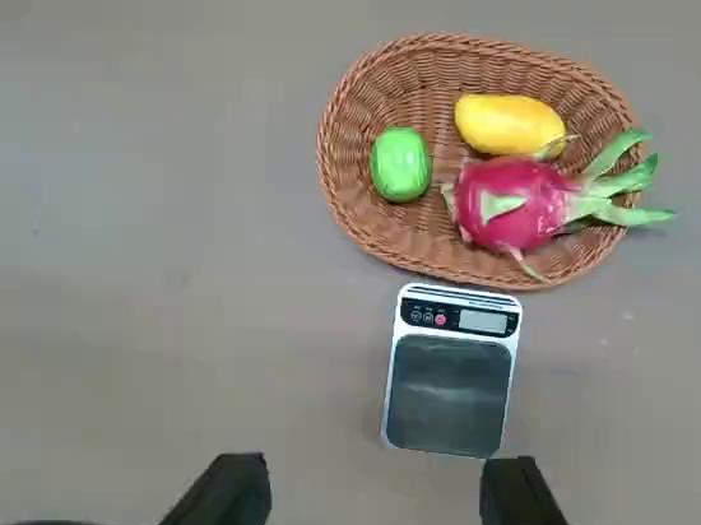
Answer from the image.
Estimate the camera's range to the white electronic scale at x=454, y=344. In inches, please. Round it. 23 inches
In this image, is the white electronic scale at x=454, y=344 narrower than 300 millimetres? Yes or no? yes
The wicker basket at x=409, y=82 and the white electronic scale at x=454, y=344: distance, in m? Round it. 0.30 metres
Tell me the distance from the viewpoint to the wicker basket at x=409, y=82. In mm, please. 544 millimetres
